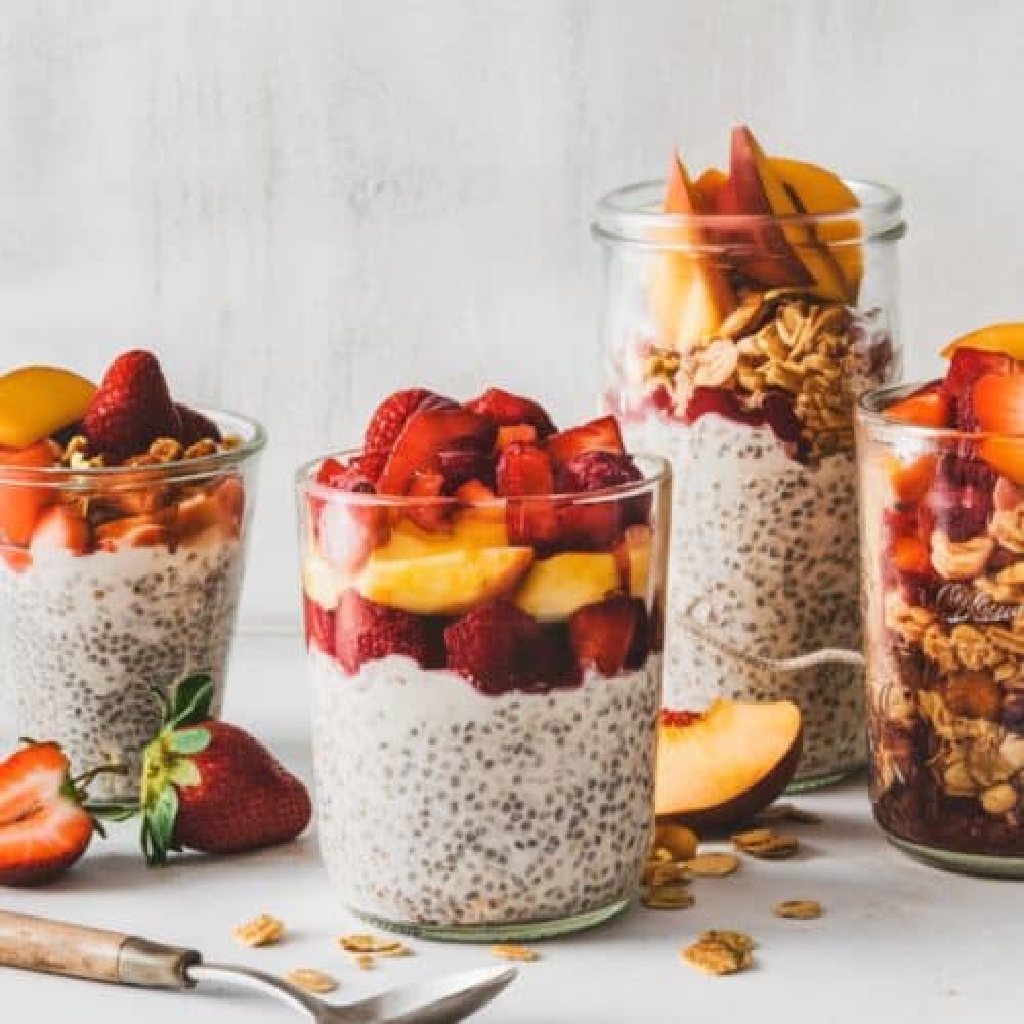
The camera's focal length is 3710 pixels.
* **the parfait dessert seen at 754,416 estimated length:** 0.16 meters
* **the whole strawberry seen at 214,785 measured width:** 0.04 meters
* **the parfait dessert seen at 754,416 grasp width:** 0.07 meters
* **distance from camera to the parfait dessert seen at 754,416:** 0.91 meters
